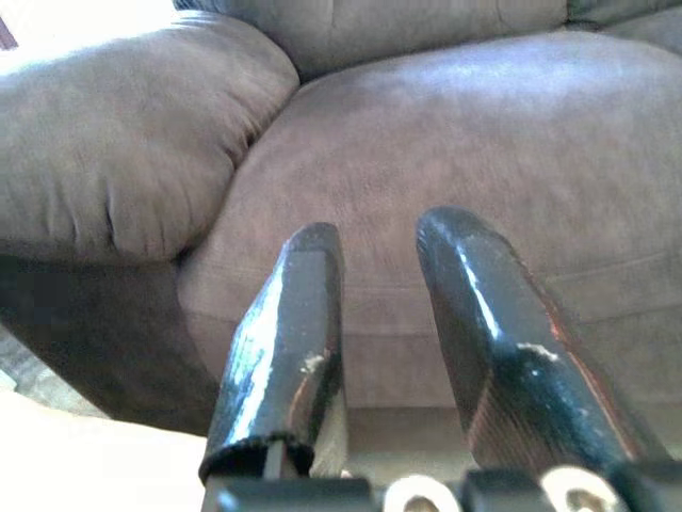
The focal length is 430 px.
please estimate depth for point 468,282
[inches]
Approx. 2.6 in.
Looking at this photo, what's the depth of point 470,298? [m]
Approx. 0.066 m.
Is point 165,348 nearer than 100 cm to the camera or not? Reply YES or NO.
YES.
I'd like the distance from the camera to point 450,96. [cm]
Approx. 43.7 cm.
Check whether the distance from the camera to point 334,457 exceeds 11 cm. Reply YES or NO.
NO.
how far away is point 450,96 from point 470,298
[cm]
Approx. 41.5 cm.
